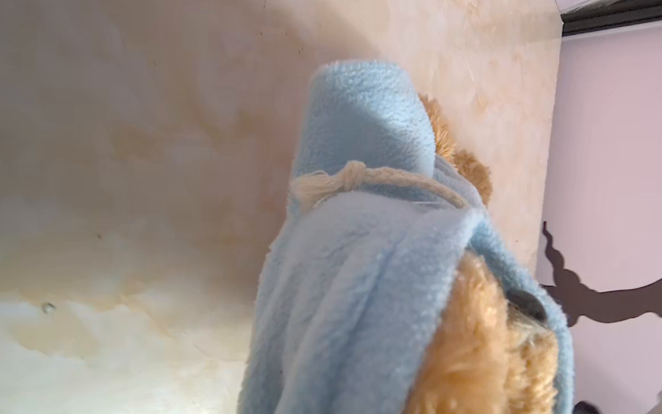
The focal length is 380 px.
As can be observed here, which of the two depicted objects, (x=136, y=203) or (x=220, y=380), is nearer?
(x=136, y=203)

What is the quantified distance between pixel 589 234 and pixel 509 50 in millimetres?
385

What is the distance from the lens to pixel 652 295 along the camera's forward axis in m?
0.55

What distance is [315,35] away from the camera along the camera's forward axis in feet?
0.79

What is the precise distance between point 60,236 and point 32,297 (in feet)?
0.07

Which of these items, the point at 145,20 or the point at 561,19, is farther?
the point at 561,19

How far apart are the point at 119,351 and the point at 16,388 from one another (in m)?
0.03

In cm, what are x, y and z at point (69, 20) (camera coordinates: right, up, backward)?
(-9.0, 6.1, -16.1)

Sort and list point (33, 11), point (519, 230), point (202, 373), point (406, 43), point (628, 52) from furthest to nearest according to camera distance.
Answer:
point (628, 52)
point (519, 230)
point (406, 43)
point (202, 373)
point (33, 11)

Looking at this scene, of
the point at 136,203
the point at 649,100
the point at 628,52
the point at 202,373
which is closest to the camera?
the point at 136,203

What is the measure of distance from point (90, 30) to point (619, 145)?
2.529ft

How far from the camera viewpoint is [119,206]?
6.85 inches

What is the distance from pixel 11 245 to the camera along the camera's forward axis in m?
0.15

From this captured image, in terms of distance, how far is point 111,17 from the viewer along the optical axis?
17.0cm

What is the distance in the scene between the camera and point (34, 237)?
156 mm

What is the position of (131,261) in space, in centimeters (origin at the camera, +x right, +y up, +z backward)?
(-8.0, -2.2, -17.7)

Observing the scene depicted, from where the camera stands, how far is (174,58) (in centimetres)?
18.6

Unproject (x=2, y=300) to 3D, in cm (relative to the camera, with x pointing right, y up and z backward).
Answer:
(-10.7, -3.0, -15.1)

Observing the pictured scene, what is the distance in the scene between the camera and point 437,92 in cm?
34.4

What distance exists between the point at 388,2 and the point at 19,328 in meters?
0.27

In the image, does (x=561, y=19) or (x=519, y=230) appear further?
(x=561, y=19)

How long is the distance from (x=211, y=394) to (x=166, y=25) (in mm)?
163

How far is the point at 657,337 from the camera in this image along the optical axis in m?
0.54
